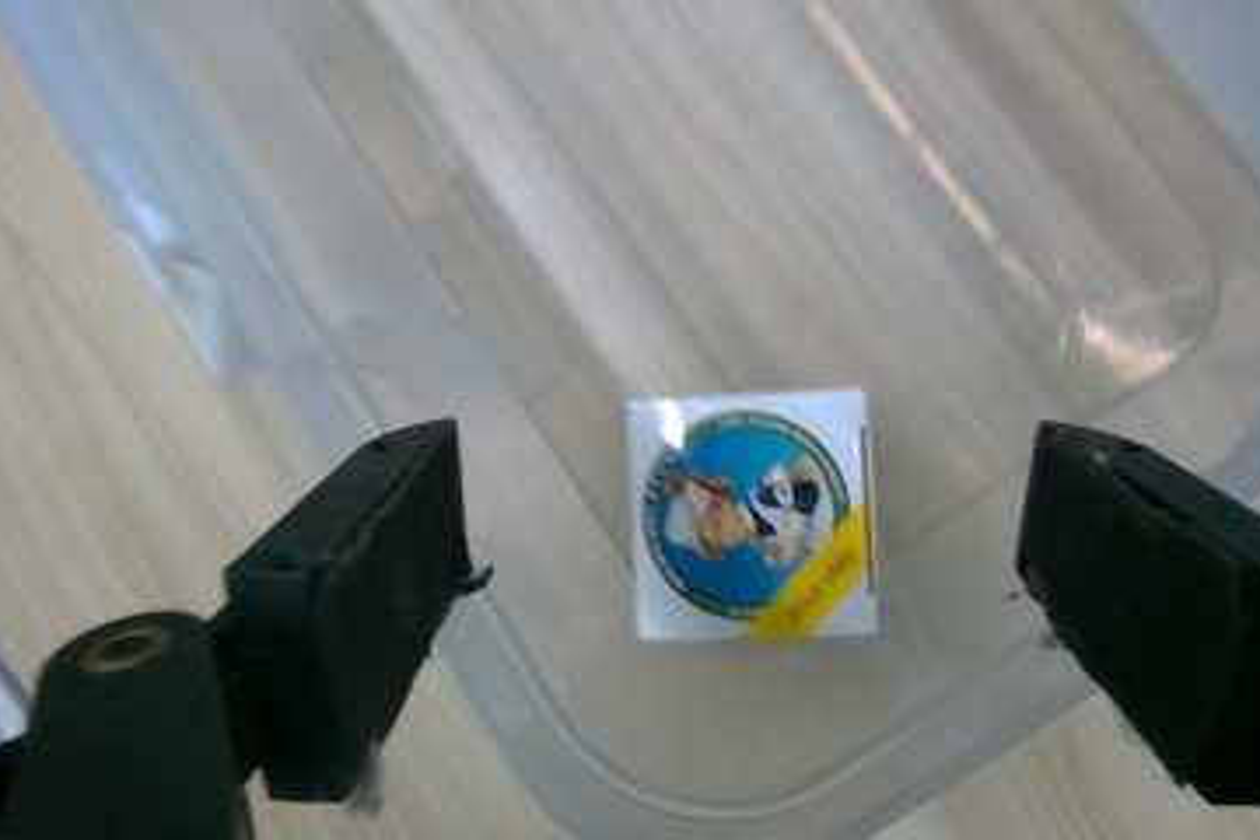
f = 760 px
(1) Estimate how far from the lens the white Mentholatum box at column 747, row 463 is. I need it in inches. A rough figure will do. Reply in plain English.
Solution: I'd say 5 in.
